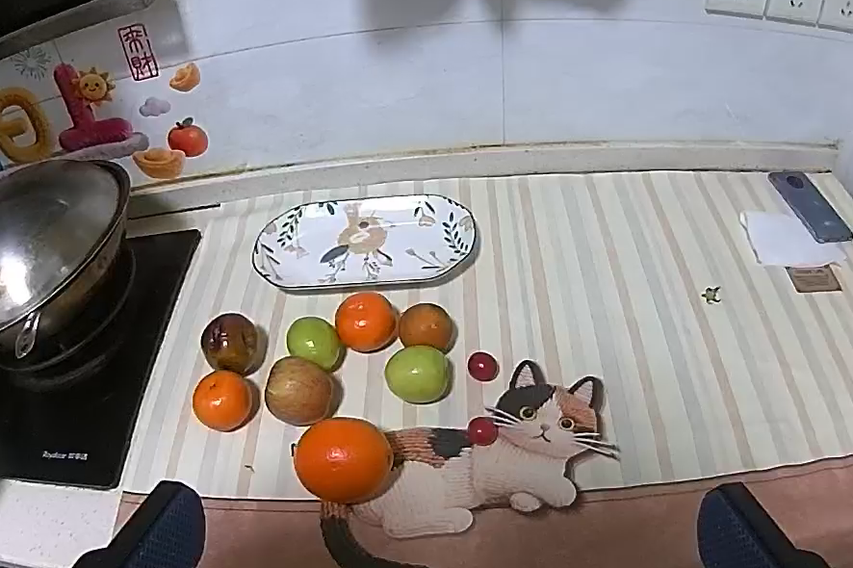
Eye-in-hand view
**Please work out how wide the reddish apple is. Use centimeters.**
7.0

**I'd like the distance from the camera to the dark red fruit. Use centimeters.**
58.8

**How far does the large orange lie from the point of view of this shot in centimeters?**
48.5

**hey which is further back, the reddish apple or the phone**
phone

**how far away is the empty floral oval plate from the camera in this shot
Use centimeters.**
72.7

